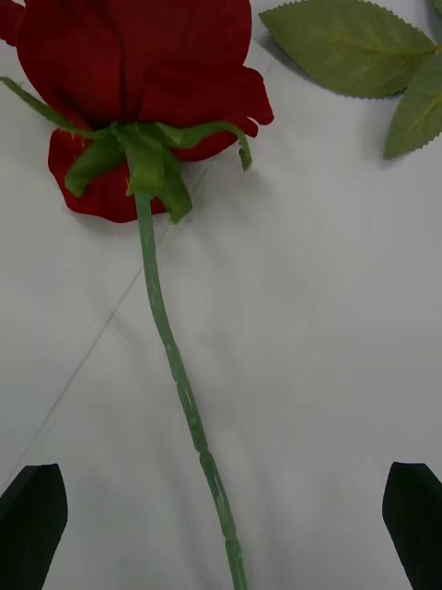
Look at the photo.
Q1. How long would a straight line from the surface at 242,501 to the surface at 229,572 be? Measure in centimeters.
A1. 3.1

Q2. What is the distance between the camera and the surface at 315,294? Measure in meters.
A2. 0.159

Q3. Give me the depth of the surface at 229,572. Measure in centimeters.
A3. 15.7

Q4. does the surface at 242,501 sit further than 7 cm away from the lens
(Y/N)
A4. Y

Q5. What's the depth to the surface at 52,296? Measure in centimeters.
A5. 15.5

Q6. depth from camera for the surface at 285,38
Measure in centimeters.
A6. 15.5

